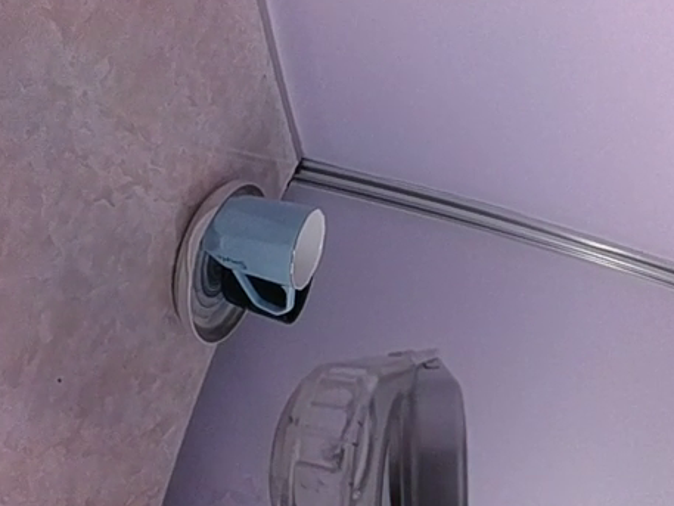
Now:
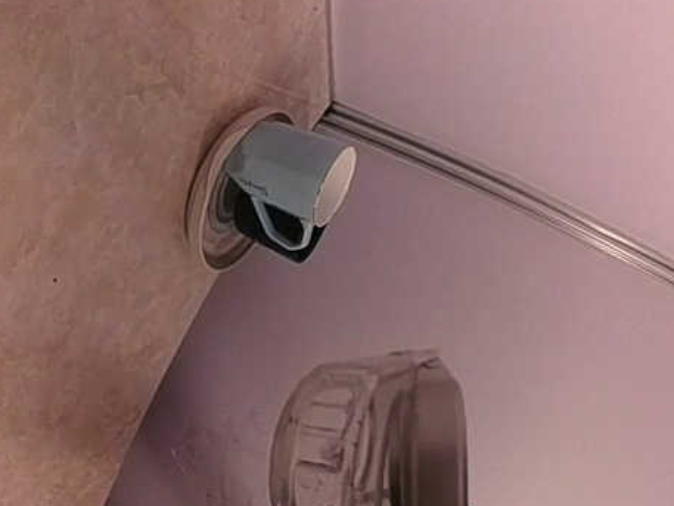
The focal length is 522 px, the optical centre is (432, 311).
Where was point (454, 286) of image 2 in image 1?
[446, 320]
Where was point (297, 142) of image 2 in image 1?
[265, 214]
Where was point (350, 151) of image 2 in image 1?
[317, 214]
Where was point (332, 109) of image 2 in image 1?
[302, 166]
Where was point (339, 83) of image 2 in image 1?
[304, 140]
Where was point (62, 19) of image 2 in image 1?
[21, 149]
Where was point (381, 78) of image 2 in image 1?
[342, 130]
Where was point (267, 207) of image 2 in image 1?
[249, 277]
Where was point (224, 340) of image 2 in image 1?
[234, 404]
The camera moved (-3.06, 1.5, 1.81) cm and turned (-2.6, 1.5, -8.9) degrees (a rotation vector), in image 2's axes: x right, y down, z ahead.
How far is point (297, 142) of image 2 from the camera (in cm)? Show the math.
Match in image 1: (265, 214)
Lens distortion: too large to triangulate
Depth ≈ 44.5 cm
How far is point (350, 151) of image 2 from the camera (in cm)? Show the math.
Match in image 1: (317, 214)
Lens distortion: small
Without the rotation = (317, 214) rotated by (2.6, -1.5, 8.9) degrees = (320, 171)
Parallax in x = 320 - 350 = -30 px
Pixels from centre = 320 - 432 = -112 px
Depth = (focal length × move right - pixels from centre × move ahead) / parallax = (522 × (-3.06) - (-112) × 1.81) / (-30) = (-1597.32 - (-202.72)) / (-30) = -1394.6 / (-30) = 46.5 cm
